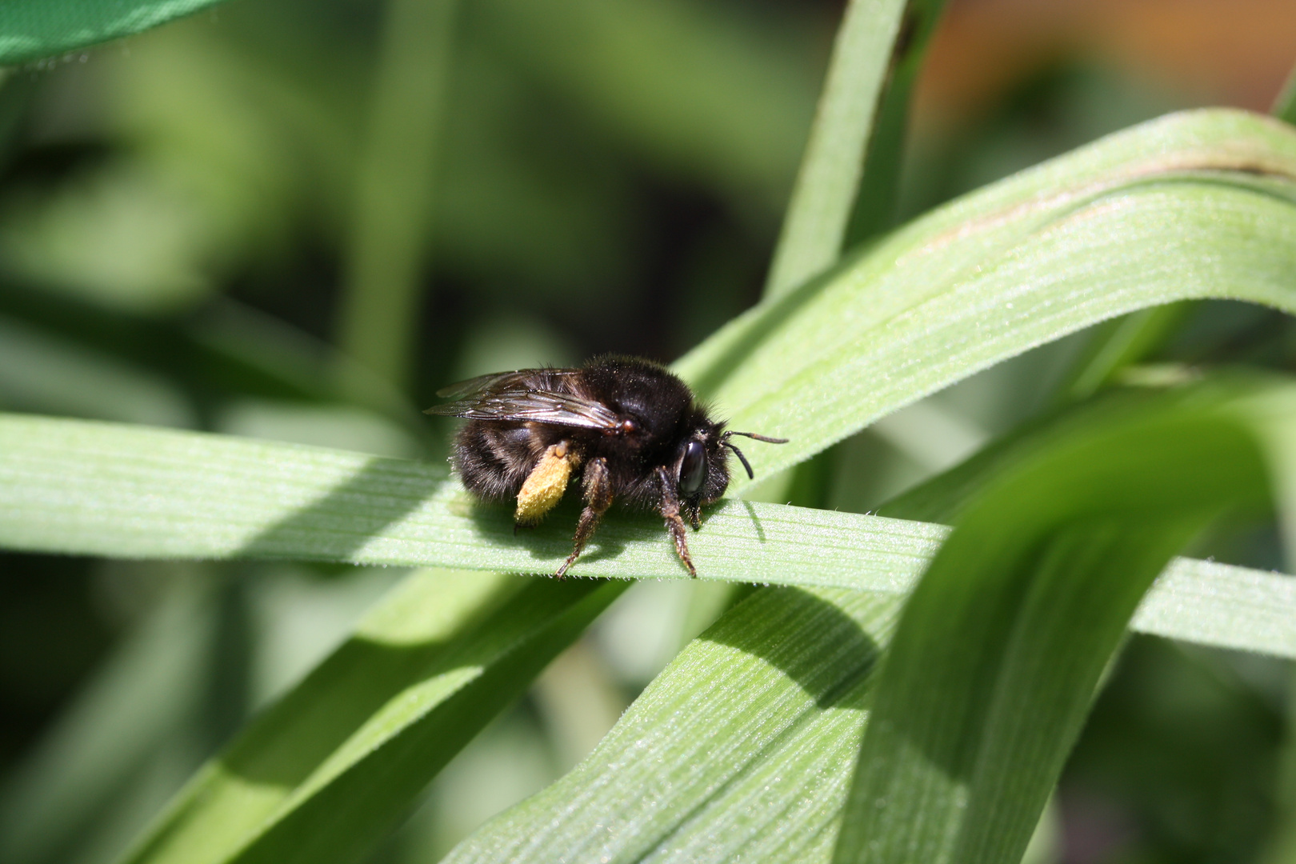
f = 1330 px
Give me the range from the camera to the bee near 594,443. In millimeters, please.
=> 61
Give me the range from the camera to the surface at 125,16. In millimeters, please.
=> 48
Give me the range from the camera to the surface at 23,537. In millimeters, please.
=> 48
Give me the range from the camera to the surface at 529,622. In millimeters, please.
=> 51
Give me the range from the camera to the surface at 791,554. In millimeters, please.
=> 47
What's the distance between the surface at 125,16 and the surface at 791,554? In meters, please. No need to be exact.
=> 0.03
